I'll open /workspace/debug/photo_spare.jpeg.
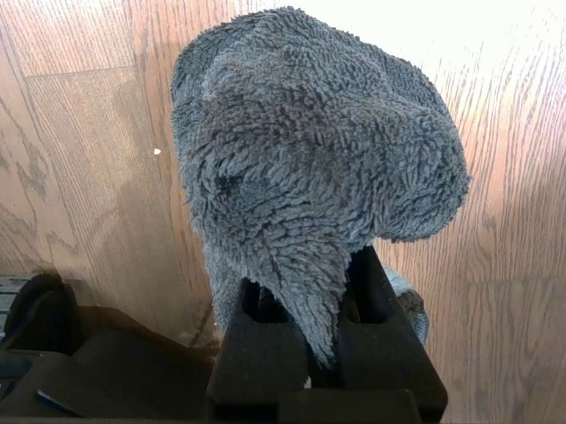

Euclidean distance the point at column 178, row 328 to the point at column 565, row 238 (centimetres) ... 53.2
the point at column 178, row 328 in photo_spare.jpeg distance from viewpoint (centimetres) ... 55.4
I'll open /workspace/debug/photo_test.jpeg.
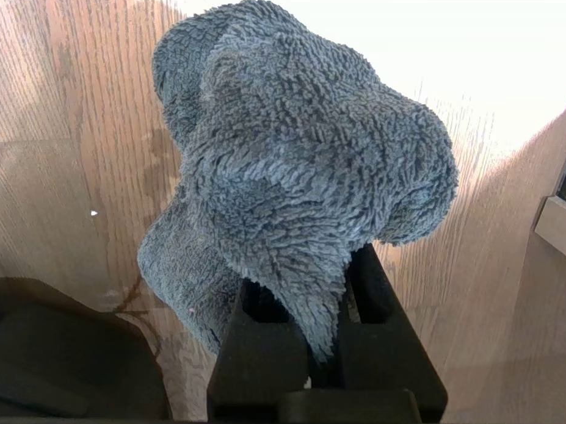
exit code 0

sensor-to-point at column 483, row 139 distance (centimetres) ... 52.0
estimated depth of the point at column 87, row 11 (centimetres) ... 37.2
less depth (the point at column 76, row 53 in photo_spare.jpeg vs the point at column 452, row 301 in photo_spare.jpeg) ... point at column 76, row 53 in photo_spare.jpeg
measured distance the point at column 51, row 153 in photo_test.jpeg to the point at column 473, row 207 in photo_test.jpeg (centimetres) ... 55.3
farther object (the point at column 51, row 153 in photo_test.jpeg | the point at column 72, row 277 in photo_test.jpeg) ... point at column 72, row 277 in photo_test.jpeg
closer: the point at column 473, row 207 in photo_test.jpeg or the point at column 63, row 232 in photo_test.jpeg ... point at column 63, row 232 in photo_test.jpeg
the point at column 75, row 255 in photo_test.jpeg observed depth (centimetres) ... 49.3
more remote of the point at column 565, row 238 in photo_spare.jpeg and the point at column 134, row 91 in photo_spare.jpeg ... point at column 565, row 238 in photo_spare.jpeg
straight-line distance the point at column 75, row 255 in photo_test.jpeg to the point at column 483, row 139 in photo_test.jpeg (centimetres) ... 54.9
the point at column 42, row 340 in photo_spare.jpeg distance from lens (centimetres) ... 46.0
